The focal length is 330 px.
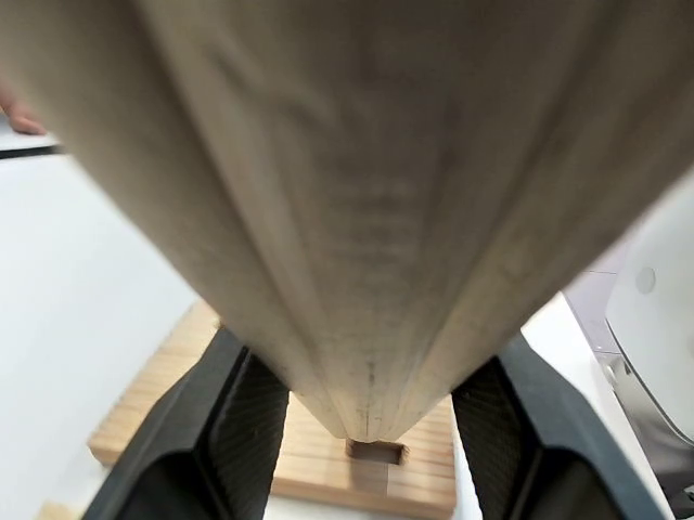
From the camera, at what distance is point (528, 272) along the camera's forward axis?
0.143 feet

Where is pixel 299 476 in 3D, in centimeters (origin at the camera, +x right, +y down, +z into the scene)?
(-3.6, 12.1, 20.5)

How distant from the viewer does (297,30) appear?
0.027 m

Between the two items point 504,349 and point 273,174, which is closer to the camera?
point 273,174

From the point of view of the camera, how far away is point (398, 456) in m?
0.213

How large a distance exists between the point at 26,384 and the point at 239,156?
1.161ft

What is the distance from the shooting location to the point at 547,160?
3.3cm

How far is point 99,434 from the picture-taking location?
0.703 feet

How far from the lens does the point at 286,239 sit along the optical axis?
1.61 inches

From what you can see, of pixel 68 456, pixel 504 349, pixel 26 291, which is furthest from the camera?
pixel 26 291

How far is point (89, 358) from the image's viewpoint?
0.282 m

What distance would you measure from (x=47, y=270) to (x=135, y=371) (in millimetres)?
198

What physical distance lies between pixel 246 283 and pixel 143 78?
26mm

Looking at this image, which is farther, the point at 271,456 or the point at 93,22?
the point at 271,456

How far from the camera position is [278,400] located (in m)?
0.078

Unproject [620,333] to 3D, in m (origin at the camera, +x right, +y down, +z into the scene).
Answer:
(0.212, 0.042, 0.267)

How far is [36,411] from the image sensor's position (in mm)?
245

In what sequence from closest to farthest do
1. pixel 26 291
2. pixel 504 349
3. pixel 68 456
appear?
1. pixel 504 349
2. pixel 68 456
3. pixel 26 291

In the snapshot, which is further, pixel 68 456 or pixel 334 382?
pixel 68 456

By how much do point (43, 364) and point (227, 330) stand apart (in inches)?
12.56

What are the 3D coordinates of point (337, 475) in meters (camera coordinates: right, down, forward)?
(-0.013, 0.121, 0.206)
